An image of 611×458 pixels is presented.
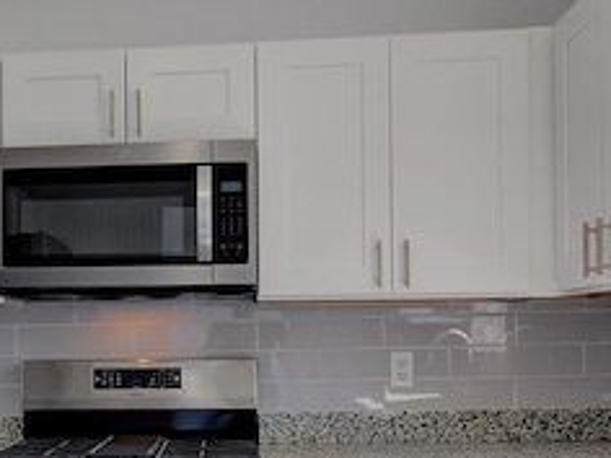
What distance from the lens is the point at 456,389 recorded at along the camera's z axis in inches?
109

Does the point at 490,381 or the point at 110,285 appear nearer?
the point at 110,285

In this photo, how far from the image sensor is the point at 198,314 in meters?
2.67

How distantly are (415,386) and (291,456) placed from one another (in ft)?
1.77

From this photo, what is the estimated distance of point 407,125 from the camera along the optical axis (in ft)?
8.31

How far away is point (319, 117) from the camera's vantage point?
2.51m

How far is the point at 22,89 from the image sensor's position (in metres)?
2.42

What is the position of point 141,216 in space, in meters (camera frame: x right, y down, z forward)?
(-0.45, -0.04, 2.33)

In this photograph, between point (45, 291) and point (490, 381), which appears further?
point (490, 381)

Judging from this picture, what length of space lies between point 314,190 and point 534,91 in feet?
2.08

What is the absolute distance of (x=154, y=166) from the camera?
2350 mm

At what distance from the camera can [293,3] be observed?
2854mm

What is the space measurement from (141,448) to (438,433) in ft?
3.17

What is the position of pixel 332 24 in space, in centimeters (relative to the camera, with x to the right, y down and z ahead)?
(6, -63, 285)

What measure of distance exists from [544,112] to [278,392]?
1.08 meters

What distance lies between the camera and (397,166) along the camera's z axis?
252 cm

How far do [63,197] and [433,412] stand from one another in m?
1.32

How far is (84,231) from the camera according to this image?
231cm

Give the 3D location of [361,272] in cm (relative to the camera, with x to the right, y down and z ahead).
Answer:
(15, 13, 248)

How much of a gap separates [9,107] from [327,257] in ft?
3.33
